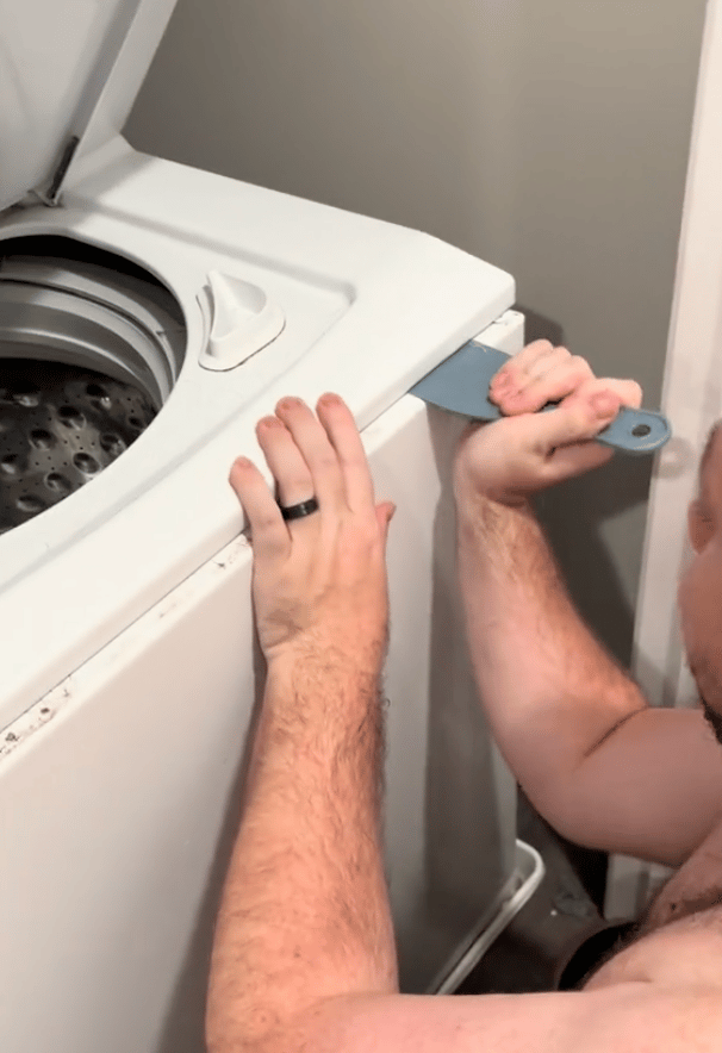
What's the depth of point x=529, y=162 in this frame (m)? 1.50
From this vantage point, how far off is the blue plastic pry tool (m)? 1.26
Please report the distance between the lens and point x=622, y=785. I need it in m. 1.41
Estimate the distance between the camera and point x=174, y=265. I need it in m. 1.37
Distance from camera to point x=428, y=107: does it exceed 0.9 m? Yes or no? Yes.
